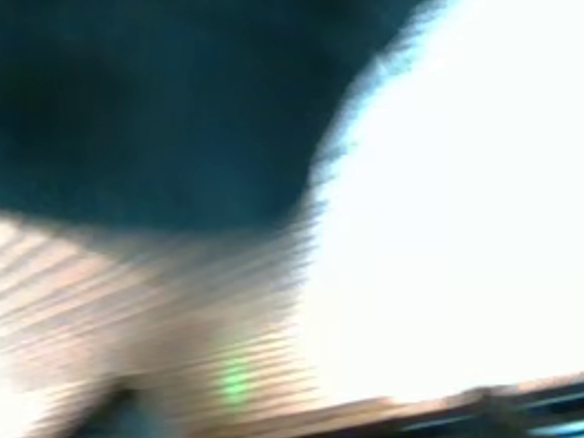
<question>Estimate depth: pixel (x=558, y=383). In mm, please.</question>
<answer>347</answer>
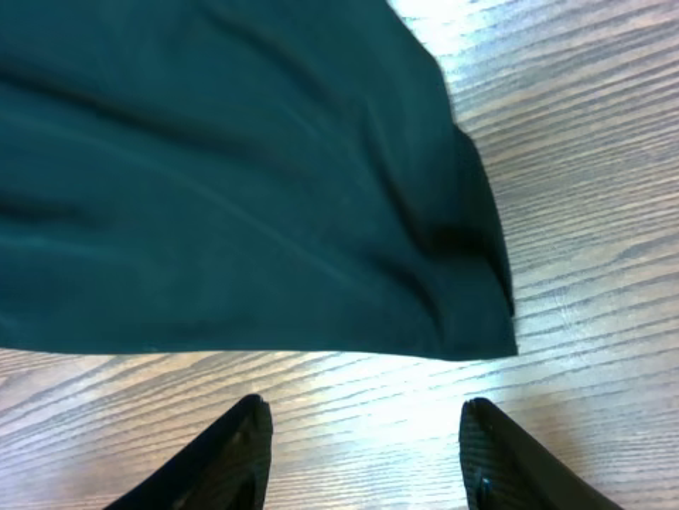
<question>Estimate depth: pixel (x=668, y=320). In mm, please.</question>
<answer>221</answer>
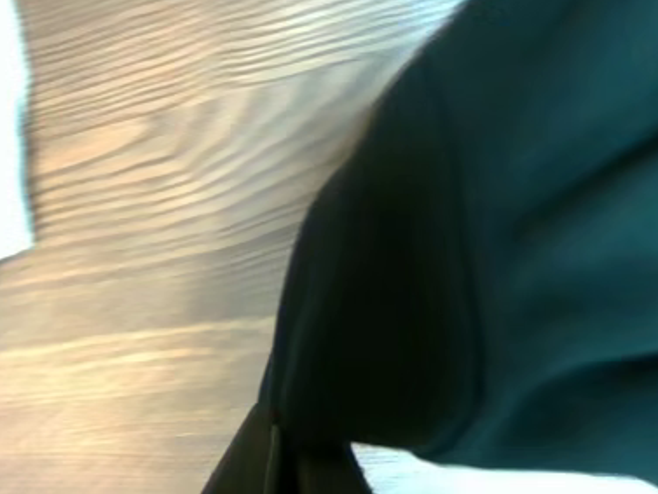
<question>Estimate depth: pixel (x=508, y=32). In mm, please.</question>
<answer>251</answer>
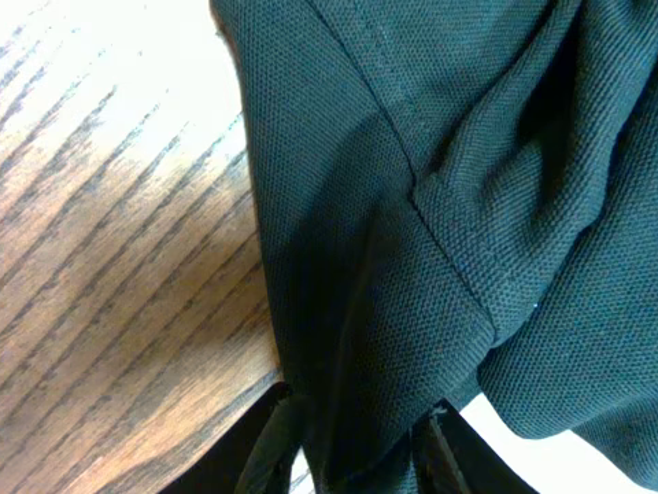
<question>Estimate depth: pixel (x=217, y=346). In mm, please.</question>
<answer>118</answer>
